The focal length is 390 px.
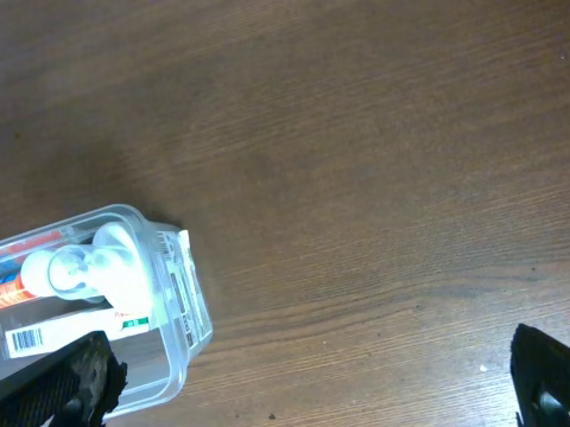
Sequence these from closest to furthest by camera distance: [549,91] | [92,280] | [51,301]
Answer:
[92,280], [549,91], [51,301]

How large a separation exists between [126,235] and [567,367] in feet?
0.80

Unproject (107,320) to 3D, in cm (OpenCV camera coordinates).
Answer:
(-13.8, 8.4, 30.3)

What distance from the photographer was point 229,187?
0.35 meters

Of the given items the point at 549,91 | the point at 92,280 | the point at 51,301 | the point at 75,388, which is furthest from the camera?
the point at 51,301

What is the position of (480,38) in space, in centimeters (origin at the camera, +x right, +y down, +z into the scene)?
(16.9, -15.2, 32.5)

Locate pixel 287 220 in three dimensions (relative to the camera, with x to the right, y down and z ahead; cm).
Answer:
(0.3, 0.6, 34.2)

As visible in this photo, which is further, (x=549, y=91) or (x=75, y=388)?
(x=549, y=91)

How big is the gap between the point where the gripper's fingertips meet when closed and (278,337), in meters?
0.25

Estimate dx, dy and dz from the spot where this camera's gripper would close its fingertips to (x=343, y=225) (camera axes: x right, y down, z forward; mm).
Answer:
(48, -24, 239)

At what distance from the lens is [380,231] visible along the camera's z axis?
12.97 inches

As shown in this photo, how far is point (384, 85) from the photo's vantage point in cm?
33.5

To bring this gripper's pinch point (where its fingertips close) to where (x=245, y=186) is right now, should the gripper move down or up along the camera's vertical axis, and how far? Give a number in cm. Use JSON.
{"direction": "up", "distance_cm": 5.9}

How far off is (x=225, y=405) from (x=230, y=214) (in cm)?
17.0

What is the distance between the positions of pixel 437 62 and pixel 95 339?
0.34 m

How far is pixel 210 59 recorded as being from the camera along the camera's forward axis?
1.181ft

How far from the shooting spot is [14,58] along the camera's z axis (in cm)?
39.1

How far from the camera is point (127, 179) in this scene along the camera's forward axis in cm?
36.5

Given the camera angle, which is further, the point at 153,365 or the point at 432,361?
the point at 153,365

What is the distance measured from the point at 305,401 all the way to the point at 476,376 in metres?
0.14

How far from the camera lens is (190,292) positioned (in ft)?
1.04

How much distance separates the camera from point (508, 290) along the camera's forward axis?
0.31 metres

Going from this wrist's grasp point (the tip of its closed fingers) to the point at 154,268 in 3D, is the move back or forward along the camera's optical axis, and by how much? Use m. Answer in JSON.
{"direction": "forward", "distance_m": 0.169}

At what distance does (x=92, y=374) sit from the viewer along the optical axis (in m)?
0.08

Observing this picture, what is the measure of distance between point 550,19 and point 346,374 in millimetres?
350

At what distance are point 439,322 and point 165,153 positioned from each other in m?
0.28

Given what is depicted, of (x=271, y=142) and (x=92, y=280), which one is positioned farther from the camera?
(x=271, y=142)
